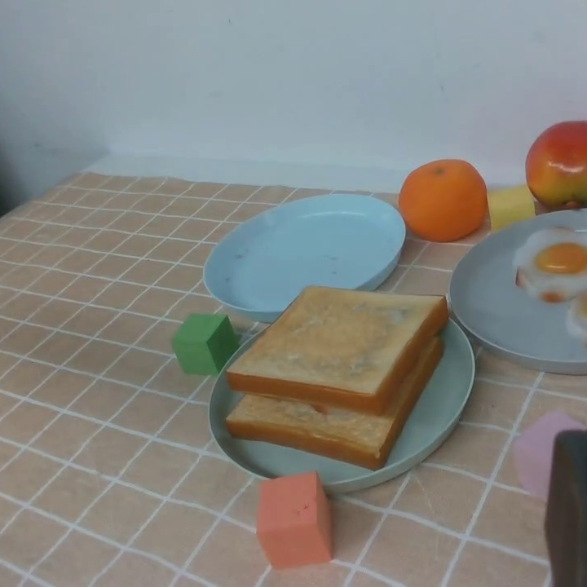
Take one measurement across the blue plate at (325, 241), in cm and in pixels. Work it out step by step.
Actual size ~ 18.5 cm
Edge pixels: (205, 285), (403, 223)
Apparent size = sqrt((403 - 205)**2 + (285 - 223)**2) = 207 px
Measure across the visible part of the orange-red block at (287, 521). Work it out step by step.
Actual size ~ 4.2 cm
Edge pixels: (257, 526), (330, 514)
Apparent size = sqrt((330 - 257)**2 + (526 - 514)**2) = 74 px
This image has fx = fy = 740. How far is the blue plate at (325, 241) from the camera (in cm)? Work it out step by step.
Depth = focal length * actual size / apparent size = 740 * 18.5 / 207 = 66.1 cm
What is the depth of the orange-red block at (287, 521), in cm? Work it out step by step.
Depth = focal length * actual size / apparent size = 740 * 4.2 / 74 = 42.0 cm
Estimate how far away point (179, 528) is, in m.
0.46
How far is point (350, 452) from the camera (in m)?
0.46
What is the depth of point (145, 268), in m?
0.74
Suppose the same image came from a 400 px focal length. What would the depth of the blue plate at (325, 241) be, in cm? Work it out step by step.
Depth = focal length * actual size / apparent size = 400 * 18.5 / 207 = 35.7 cm
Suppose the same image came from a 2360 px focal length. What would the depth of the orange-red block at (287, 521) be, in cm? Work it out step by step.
Depth = focal length * actual size / apparent size = 2360 * 4.2 / 74 = 133.9 cm
